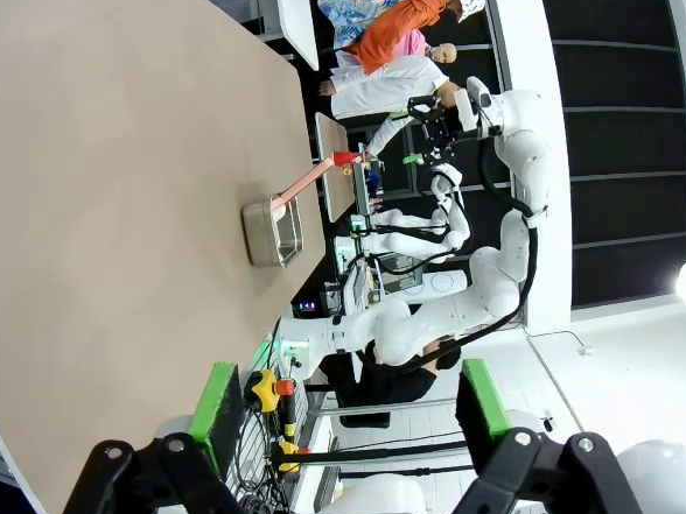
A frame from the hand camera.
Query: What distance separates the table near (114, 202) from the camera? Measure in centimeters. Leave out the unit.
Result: 36.3
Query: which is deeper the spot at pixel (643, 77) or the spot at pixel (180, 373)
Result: spot at pixel (643, 77)
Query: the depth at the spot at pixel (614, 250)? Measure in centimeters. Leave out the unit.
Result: 460.1
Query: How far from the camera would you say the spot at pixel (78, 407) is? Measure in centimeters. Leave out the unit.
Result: 27.8
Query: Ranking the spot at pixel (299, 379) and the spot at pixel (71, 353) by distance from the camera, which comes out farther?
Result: spot at pixel (299, 379)
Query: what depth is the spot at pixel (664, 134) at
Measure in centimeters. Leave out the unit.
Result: 414.1
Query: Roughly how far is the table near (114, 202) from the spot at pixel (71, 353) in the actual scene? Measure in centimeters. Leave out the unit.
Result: 15.2
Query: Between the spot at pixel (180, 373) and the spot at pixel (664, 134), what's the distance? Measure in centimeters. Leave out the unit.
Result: 590.2
